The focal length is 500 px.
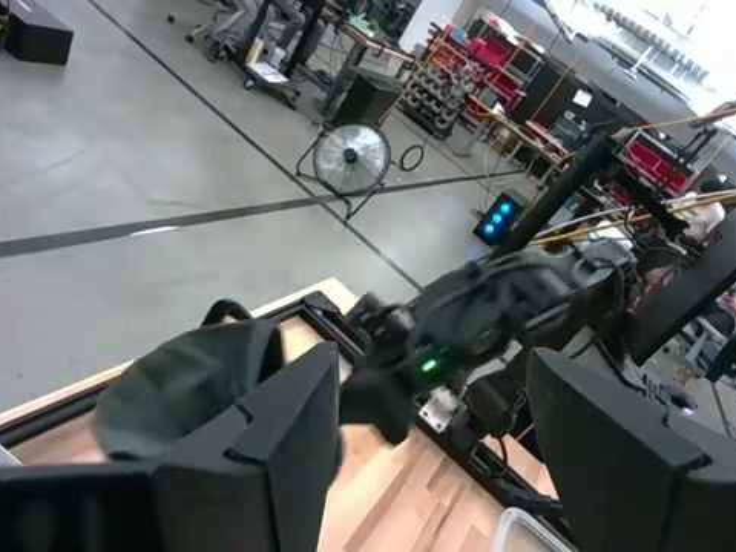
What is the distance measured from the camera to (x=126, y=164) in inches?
102.91

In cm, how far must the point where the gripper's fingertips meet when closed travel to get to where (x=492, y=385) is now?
71.0

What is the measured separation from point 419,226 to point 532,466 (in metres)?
3.14

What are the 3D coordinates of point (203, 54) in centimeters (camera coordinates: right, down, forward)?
(-145.6, -196.6, 448.4)

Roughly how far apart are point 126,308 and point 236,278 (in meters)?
0.56

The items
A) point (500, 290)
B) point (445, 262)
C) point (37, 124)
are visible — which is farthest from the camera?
point (445, 262)

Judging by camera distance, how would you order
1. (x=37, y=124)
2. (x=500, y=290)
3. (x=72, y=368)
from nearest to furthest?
(x=500, y=290), (x=72, y=368), (x=37, y=124)

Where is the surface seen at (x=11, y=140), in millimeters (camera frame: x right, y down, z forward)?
(-1596, -609, 2303)

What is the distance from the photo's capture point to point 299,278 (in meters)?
2.60

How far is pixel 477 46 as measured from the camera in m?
4.96

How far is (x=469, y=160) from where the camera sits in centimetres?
544.2

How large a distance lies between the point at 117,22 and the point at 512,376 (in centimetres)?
450.2

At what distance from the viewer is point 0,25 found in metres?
2.85

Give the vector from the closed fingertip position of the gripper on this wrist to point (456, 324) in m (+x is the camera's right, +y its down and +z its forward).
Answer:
(0.058, 0.020, 0.306)

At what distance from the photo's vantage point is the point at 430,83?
16.670 ft

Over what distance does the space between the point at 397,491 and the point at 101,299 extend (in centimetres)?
153.7

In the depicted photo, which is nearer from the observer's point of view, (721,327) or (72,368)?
(72,368)

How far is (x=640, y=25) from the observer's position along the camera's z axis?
438.6cm

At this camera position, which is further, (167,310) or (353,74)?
(353,74)

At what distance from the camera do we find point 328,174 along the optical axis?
3280mm

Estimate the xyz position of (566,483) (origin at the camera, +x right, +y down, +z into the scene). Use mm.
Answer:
(35, 37, 85)

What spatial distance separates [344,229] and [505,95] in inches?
108.85

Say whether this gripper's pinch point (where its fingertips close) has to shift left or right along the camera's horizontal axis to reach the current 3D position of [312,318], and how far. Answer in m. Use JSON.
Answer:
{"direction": "left", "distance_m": 0.117}

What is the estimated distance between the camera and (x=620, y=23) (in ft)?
14.65

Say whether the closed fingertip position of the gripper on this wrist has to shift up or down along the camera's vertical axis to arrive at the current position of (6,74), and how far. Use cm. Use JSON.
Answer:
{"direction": "up", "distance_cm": 108.0}

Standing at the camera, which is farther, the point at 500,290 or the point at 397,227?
the point at 397,227

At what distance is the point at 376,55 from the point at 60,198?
3.32 m
